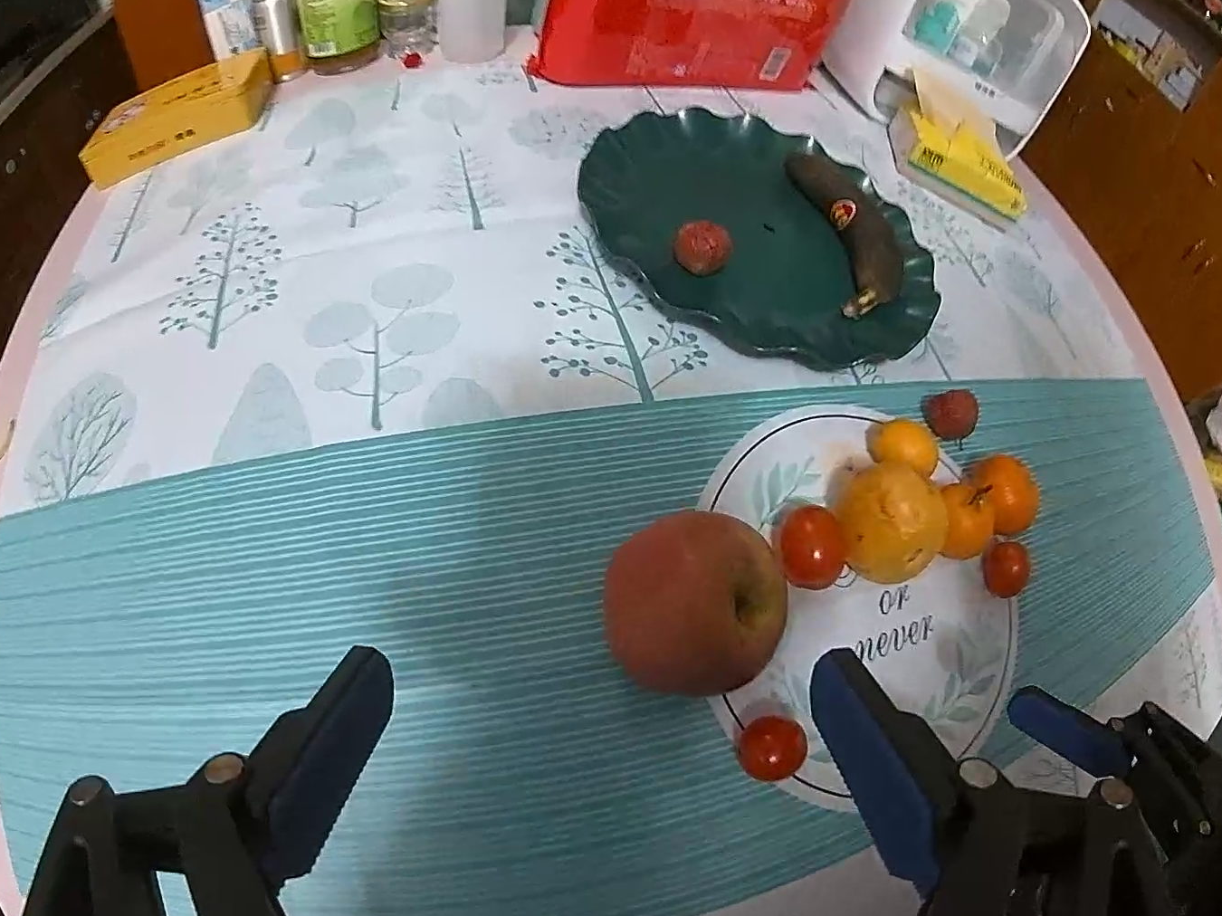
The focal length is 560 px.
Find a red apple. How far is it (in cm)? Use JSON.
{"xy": [694, 603], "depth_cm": 17.2}
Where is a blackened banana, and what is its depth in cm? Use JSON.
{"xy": [848, 230], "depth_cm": 31.2}
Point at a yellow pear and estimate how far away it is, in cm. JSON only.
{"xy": [891, 521], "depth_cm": 20.7}
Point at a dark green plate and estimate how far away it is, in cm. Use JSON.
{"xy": [780, 289], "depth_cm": 30.0}
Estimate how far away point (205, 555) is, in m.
0.210
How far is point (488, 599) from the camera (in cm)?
22.2
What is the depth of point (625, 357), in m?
0.273
